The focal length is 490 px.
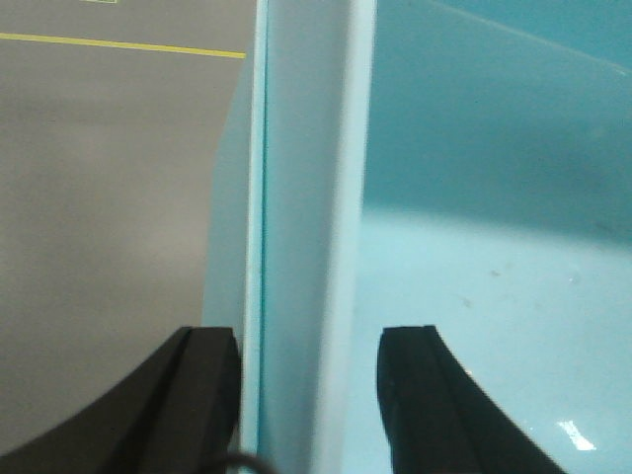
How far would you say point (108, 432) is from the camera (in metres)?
0.071

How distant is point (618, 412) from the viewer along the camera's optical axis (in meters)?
0.218

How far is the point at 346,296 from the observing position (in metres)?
0.080

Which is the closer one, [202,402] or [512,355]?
[202,402]

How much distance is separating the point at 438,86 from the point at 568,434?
0.532 feet

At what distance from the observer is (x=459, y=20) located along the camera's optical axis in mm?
211

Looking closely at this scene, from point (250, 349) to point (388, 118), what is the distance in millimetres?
149

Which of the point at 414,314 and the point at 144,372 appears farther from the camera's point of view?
the point at 414,314

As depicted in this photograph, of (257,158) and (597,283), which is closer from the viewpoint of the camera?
(257,158)

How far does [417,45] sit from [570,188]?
99mm

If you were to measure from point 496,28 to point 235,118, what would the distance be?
120 mm

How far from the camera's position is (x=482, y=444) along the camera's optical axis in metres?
0.069

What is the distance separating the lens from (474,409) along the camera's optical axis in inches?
3.04

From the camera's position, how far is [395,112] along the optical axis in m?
0.228

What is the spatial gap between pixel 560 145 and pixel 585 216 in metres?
0.036

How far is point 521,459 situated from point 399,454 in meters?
0.020

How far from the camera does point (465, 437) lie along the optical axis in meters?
0.071

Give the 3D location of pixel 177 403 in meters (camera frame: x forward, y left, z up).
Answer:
(0.082, 0.021, -0.031)

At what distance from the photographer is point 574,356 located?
0.717 ft

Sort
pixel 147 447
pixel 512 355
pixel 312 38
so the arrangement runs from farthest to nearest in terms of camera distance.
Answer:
pixel 512 355
pixel 312 38
pixel 147 447

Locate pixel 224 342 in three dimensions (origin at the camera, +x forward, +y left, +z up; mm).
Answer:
(100, 16, -26)

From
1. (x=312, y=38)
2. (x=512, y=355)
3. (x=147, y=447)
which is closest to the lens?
(x=147, y=447)

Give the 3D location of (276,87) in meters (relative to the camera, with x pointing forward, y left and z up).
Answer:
(0.131, 0.008, 0.034)
